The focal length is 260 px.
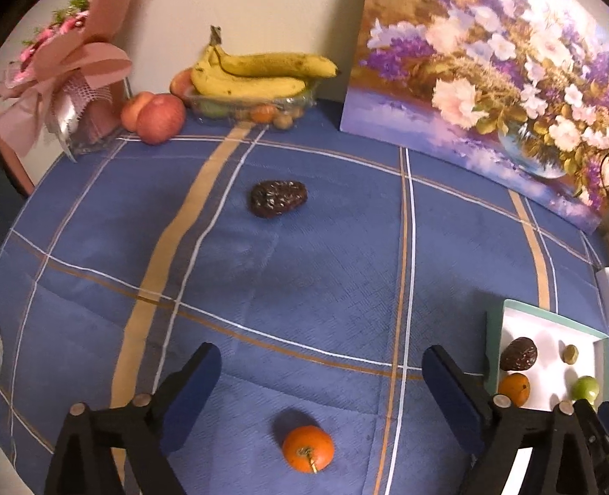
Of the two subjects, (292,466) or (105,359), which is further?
(105,359)

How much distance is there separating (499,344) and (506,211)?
217 millimetres

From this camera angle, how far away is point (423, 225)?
0.259 m

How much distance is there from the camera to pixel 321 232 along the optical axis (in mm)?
246

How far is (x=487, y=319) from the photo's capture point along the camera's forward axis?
0.674 ft

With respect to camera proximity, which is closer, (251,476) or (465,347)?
(251,476)

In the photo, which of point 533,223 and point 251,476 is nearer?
point 251,476

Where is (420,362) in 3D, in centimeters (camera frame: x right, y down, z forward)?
(9.6, 9.5, 18.7)

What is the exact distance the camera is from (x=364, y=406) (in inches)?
6.60

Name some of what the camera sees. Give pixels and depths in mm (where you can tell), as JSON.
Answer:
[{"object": "blue plaid tablecloth", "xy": [336, 248], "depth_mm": 238}, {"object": "white tray", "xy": [495, 333], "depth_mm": 181}, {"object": "pink wrapped bouquet", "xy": [61, 79]}, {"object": "dark wrinkled fruit", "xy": [278, 197], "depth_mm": 238}, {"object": "red apple", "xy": [160, 118], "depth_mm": 285}, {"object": "flower painting", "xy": [506, 83]}]

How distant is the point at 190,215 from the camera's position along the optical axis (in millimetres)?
249

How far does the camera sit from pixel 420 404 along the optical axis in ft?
0.550

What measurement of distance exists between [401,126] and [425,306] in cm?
24.4

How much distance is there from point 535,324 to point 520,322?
3.0cm

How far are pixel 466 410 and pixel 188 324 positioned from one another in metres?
0.200

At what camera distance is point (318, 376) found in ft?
0.588

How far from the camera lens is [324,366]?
183 millimetres

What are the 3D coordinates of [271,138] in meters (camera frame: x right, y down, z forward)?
(-0.044, -0.144, 0.321)
